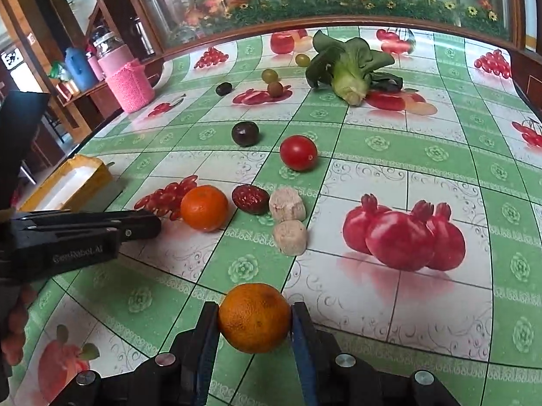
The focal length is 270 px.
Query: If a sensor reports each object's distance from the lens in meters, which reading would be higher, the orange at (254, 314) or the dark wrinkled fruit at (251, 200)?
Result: the dark wrinkled fruit
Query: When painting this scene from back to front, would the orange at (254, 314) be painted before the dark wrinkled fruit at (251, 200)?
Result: no
